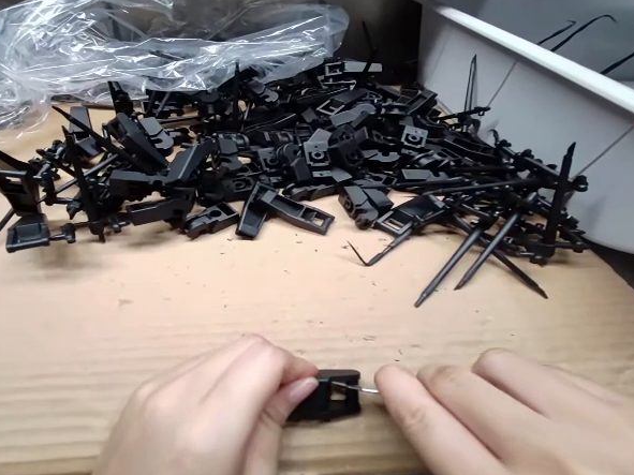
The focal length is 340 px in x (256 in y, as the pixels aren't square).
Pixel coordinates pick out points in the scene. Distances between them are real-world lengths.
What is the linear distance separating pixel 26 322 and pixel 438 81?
0.47 metres

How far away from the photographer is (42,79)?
0.636 feet

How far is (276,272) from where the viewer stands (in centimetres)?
21.8

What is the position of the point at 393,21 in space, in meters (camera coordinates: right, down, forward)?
(0.114, -0.422, 0.462)

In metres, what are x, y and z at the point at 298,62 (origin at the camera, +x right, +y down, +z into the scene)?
(-0.015, -0.212, 0.281)

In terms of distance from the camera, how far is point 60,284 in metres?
0.19

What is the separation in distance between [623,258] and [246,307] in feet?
0.81

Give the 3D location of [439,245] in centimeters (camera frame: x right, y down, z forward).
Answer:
(7.8, 0.4, 25.0)

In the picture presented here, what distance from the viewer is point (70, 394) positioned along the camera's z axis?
6.34 inches

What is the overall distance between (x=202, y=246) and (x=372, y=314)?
4.53 inches

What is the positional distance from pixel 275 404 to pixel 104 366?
90 millimetres

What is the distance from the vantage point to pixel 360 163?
0.847 feet

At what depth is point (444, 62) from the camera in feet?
1.19

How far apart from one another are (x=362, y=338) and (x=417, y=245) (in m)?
0.09

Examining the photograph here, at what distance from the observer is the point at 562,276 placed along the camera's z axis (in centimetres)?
24.9

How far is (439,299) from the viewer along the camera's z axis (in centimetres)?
22.1

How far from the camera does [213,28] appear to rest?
34.4 cm
